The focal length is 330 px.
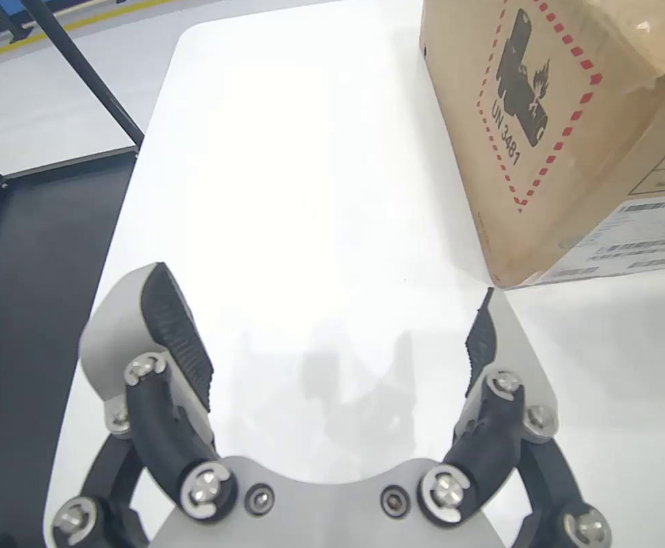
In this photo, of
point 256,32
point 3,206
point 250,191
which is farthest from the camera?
point 3,206

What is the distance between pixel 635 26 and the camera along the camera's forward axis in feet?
0.32

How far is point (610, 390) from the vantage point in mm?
192

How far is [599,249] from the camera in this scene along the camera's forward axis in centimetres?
18.1

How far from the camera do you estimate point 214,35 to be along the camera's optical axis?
0.41m

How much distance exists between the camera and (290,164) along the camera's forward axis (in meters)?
0.30

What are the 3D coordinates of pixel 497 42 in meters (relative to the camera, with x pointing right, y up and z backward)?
(0.093, 0.131, -0.178)

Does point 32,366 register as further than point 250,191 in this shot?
Yes

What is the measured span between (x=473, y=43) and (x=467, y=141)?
0.07m

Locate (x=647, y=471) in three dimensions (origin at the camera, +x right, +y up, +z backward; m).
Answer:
(0.179, -0.113, -0.170)

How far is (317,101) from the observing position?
0.34 meters

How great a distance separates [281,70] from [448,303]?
319mm

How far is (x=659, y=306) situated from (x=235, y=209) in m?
0.33

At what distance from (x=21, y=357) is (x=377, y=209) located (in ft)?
1.98

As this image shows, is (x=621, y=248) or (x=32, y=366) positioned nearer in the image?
(x=621, y=248)

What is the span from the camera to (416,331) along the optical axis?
222 mm

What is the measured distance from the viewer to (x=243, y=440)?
0.20 metres

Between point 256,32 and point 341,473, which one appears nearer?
point 341,473

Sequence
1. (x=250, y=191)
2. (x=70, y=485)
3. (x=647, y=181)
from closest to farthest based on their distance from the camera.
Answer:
(x=647, y=181)
(x=70, y=485)
(x=250, y=191)

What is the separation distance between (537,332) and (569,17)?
0.17 meters

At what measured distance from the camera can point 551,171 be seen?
0.15 meters

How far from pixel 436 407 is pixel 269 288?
14.1cm

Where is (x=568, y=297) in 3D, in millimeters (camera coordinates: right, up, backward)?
(162, -16, -221)
